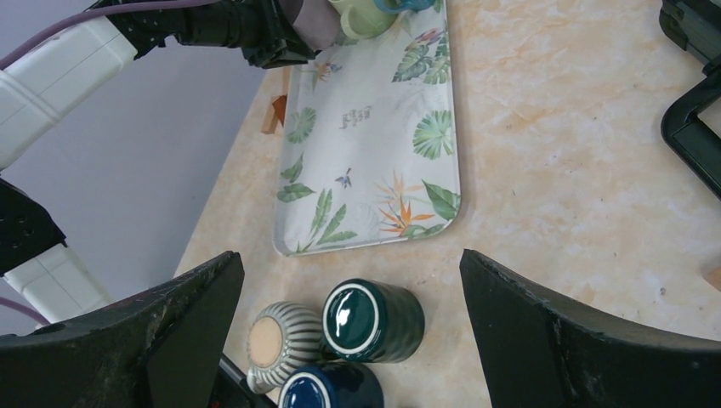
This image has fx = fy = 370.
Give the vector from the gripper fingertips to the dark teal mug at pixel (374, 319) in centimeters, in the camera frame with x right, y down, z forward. (1.7, 8.9, 20.8)
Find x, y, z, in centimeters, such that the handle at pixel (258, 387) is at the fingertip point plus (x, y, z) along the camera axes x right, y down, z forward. (-12.2, 20.4, 30.4)
